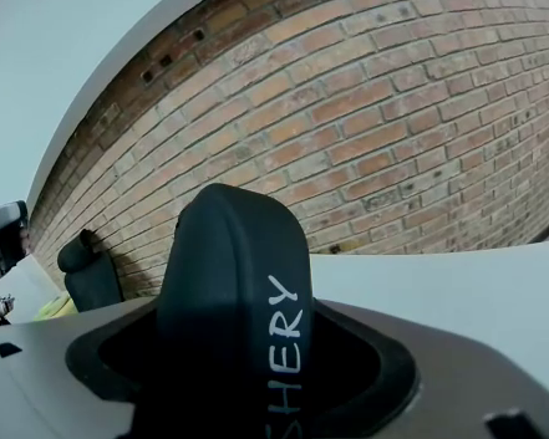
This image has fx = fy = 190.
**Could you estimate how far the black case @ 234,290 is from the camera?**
8.3 centimeters

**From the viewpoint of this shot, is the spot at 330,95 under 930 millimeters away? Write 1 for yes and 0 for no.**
1

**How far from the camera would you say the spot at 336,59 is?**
38.5 centimeters

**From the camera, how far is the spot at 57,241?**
78.5 centimeters

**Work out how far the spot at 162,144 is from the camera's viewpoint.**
49.6 centimeters

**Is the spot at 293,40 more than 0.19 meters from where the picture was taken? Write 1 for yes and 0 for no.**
1

